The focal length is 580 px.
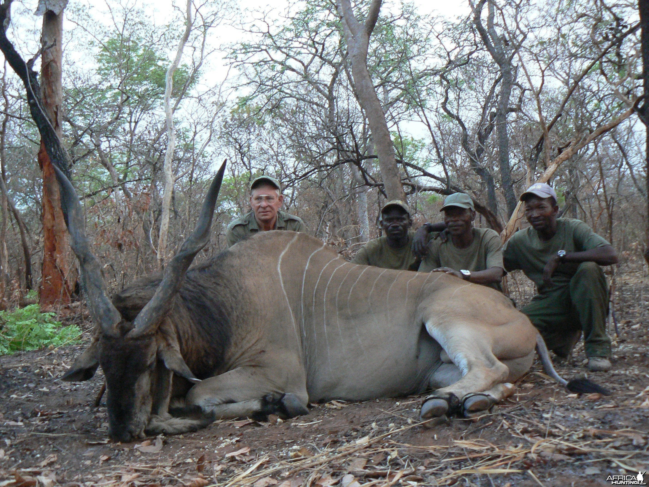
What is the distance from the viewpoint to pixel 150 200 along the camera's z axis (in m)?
8.01

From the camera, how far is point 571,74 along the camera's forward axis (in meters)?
8.00

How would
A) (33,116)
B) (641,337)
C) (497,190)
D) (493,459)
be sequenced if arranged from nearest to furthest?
(493,459)
(641,337)
(33,116)
(497,190)

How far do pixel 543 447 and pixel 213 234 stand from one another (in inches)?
414

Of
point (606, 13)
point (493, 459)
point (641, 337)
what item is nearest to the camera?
point (493, 459)

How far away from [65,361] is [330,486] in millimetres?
3743

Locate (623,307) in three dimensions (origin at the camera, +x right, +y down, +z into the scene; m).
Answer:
(2.95, 0.63, 5.72)

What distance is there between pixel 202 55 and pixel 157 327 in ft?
40.3

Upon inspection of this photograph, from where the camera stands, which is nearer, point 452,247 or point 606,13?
point 452,247

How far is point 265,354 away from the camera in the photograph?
3.58 meters

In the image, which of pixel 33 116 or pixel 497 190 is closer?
pixel 33 116

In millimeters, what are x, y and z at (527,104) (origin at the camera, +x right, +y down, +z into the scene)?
(4130, -2826, 11766)

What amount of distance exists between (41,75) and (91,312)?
17.1ft

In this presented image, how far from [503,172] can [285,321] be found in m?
4.79

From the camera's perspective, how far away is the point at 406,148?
19750mm

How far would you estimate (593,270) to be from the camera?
3.95 metres

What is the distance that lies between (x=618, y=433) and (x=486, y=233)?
2.42m

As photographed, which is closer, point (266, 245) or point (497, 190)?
point (266, 245)

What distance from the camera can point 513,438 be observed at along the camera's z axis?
236 centimetres

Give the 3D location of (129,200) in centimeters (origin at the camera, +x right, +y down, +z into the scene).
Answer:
(-258, -57, 764)

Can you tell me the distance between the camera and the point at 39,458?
2.77 m

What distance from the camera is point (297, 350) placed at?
3.69 m

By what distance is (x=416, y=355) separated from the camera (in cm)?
367
